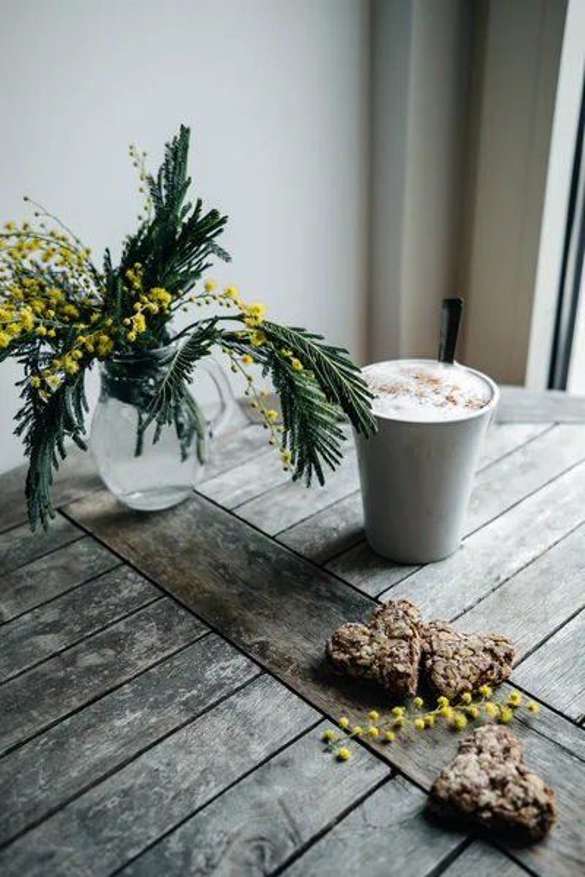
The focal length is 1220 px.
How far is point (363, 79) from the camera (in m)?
0.90
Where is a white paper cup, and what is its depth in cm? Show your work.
Pixel: (421, 480)
Edges: (389, 559), (467, 369)
Span in the image = √((467 − 389)² + (559 − 369)²) = 205 px
Real span ≈ 12.0 cm
Depth = focal length × real span ÷ span in the image = 1220 × 12.0 ÷ 205 = 71.4 cm
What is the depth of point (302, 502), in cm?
80.5
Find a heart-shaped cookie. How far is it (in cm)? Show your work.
Pixel: (495, 787)
Edges: (452, 762), (553, 822)
Span in the image = √((553 − 452)² + (822 − 762)²) = 117 px
Real span ≈ 5.6 cm
Depth = focal length × real span ÷ span in the image = 1220 × 5.6 ÷ 117 = 58.4 cm
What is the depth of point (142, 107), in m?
0.81
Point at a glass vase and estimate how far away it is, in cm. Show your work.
Pixel: (138, 445)
Edges: (146, 510), (157, 350)
Span in the image = √((157 − 146)² + (510 − 350)²) = 160 px
Real span ≈ 10.0 cm
Depth = focal length × real span ÷ span in the image = 1220 × 10.0 ÷ 160 = 76.2 cm
